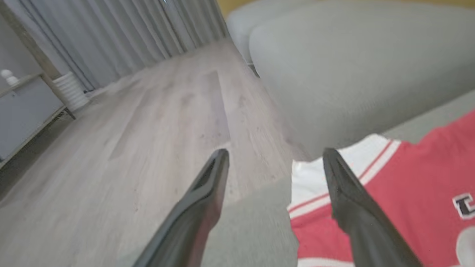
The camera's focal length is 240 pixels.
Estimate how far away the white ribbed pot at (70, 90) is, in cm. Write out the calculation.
Real span: about 33.9 cm
Edges: (63, 76), (80, 107)
Apparent span = sqrt((80 - 63)^2 + (107 - 76)^2) = 35 px
Depth = focal length * real span / apparent span = 240 * 33.9 / 35 = 232.5 cm
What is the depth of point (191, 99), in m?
1.716
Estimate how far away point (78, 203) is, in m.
1.104
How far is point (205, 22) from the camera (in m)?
3.125
